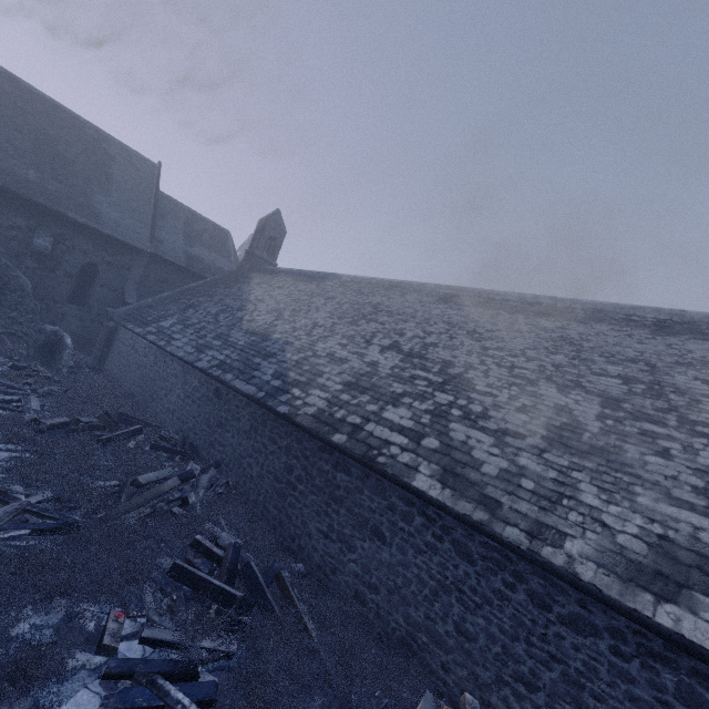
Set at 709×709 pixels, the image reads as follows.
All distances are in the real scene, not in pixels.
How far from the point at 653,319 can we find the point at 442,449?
7.88 metres

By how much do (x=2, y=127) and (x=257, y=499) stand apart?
22.5 metres

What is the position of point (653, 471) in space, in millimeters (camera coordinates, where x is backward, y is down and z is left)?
(-5824, 1920, -4905)

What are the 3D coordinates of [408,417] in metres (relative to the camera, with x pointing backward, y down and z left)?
(-7.96, 1.41, -1.21)

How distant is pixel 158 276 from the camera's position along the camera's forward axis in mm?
22453

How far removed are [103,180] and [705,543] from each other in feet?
92.0

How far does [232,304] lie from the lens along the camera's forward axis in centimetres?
1756

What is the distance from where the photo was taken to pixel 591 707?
4387mm

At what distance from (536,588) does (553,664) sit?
0.86m

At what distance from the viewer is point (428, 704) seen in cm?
495

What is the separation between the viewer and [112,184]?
21.0 m

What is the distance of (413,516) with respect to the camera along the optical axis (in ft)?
20.9

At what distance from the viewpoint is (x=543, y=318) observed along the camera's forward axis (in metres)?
11.3

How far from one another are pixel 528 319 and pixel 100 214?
22.4m

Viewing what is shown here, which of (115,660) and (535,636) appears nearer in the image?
(115,660)

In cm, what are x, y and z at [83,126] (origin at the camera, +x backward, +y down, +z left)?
(-2095, -1346, 1601)

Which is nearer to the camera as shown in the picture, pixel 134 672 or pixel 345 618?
pixel 134 672

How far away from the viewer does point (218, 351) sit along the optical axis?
12930mm

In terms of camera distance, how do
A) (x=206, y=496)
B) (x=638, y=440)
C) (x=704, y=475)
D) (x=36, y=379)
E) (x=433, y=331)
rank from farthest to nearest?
(x=36, y=379) → (x=433, y=331) → (x=206, y=496) → (x=638, y=440) → (x=704, y=475)

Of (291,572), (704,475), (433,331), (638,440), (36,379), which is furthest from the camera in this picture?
(36,379)

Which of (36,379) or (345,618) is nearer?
(345,618)

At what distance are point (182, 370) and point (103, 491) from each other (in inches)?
251

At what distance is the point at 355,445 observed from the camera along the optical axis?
745 centimetres
